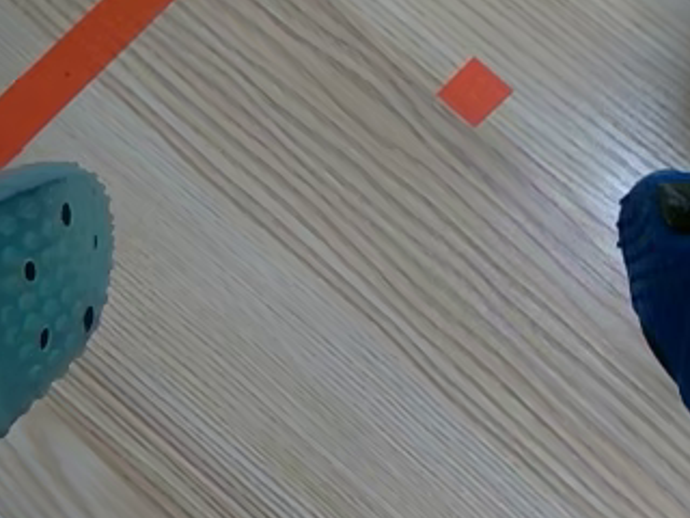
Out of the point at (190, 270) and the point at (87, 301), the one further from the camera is the point at (190, 270).
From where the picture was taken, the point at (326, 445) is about 29.1 cm away.
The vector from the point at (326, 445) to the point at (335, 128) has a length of 11.0 cm.
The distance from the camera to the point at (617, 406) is 28.6 cm.
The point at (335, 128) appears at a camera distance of 30.6 cm.
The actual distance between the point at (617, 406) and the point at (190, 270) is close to 15.4 cm.
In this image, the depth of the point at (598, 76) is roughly 30.4 cm.
